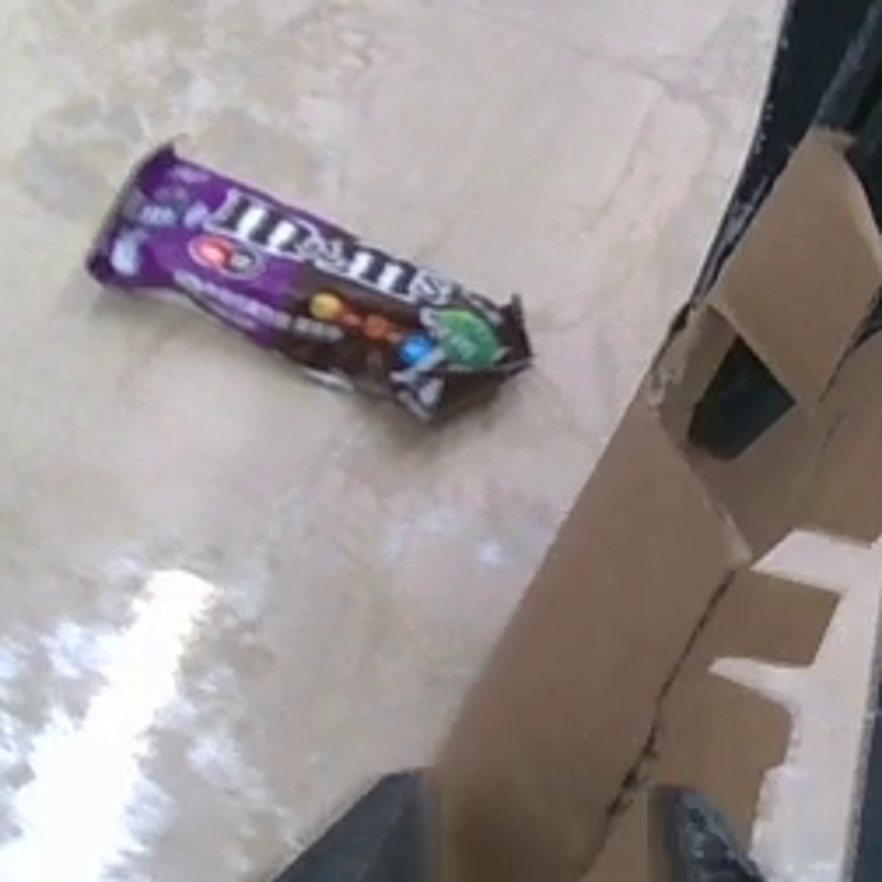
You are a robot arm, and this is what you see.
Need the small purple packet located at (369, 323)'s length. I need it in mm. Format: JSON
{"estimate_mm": 119}

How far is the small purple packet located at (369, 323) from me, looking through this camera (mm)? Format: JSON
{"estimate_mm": 391}

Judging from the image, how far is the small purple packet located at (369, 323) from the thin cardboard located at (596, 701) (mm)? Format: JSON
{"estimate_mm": 246}

